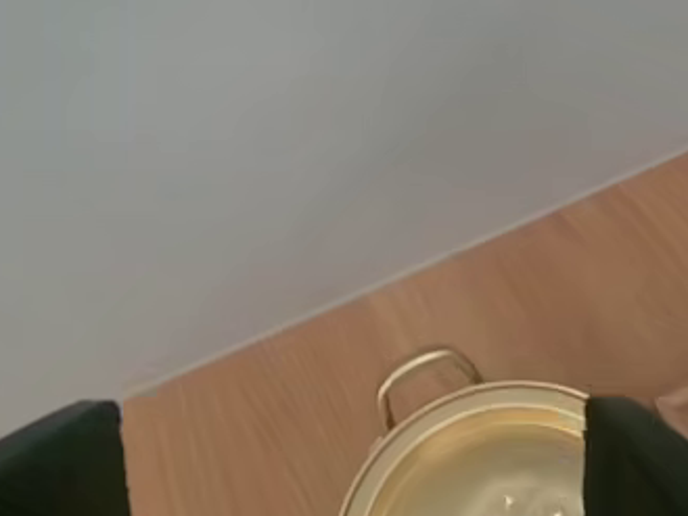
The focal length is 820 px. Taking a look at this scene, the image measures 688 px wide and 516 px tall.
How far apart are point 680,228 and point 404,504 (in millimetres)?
257

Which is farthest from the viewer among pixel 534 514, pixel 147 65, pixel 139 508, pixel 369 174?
pixel 139 508

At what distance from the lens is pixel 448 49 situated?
36.8 cm

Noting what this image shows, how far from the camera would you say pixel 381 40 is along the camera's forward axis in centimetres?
35.0

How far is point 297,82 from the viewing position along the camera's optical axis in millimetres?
354

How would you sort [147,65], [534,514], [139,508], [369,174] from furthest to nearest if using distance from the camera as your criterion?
[139,508]
[369,174]
[534,514]
[147,65]

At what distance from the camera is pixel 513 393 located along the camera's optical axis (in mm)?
397

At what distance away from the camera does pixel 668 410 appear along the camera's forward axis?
42.4cm

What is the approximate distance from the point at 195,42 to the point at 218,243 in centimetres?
13.5

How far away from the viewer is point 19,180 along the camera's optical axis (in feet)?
1.132

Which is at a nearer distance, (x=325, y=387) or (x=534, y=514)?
(x=534, y=514)

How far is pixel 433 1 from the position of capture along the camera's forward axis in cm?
34.1

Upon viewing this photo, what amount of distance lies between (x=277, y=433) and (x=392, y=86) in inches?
9.02

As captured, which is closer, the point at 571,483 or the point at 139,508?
the point at 571,483

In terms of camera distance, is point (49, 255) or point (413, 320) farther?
point (413, 320)

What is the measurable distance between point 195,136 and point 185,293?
0.120 metres

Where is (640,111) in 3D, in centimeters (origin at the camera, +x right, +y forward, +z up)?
(17.9, 47.2, 8.8)

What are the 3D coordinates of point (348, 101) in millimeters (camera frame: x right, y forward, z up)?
(3, 374, 72)

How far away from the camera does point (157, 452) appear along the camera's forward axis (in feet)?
1.665

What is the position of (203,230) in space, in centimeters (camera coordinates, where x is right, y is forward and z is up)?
(-6.9, 41.6, 1.4)

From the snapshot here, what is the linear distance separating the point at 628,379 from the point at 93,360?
30.5 cm

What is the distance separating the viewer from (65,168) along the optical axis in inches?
13.71

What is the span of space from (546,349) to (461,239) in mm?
90
